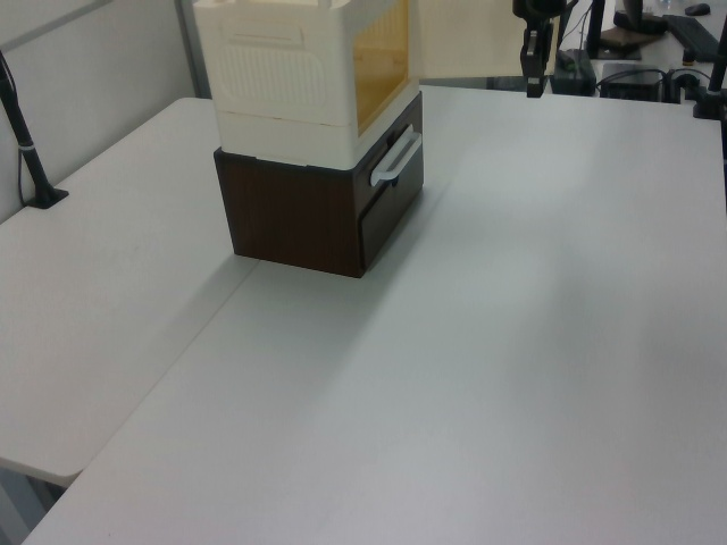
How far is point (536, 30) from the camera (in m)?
0.972
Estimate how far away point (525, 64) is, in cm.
99.5
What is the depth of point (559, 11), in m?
0.962
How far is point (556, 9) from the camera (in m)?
0.957
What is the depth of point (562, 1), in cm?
95.7
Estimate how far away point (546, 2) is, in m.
0.948
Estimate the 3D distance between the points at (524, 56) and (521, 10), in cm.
6.1
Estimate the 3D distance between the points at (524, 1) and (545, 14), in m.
0.034
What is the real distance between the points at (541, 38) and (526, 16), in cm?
3.7
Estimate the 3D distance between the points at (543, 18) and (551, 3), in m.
0.021
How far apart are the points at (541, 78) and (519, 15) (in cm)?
11.0
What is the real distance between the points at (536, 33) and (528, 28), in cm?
1.3
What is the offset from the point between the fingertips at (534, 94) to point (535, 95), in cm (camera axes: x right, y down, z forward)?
0.0, 0.3, -0.6
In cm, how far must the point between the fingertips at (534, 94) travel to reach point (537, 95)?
0.9
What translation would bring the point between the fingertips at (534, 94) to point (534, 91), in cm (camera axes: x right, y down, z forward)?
-0.4, -0.1, -1.6
